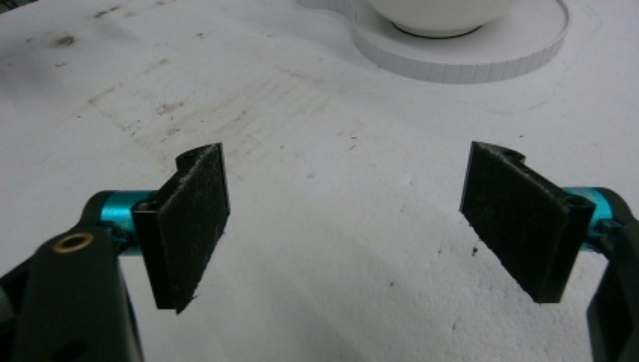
Input: What's the range from the camera to pixel (339,82)?
Output: approximately 245 mm
Input: For pixel (213,338) and pixel (290,103), whose distance to the camera is larger?
Output: pixel (290,103)
Input: Report the depth value at pixel (388,147).
Output: approximately 197 mm
Input: In terms of depth, which comes first from the camera: pixel (50,331) or pixel (238,291)?
Output: pixel (50,331)
Input: what depth is pixel (107,144) at
Output: approximately 229 mm
Input: If you stretched a string from pixel (388,147) straight to pixel (107,144), how long would it be?
Output: approximately 193 mm
Input: How far is it from pixel (238,291) over to pixel (50,331)?
Output: approximately 106 mm
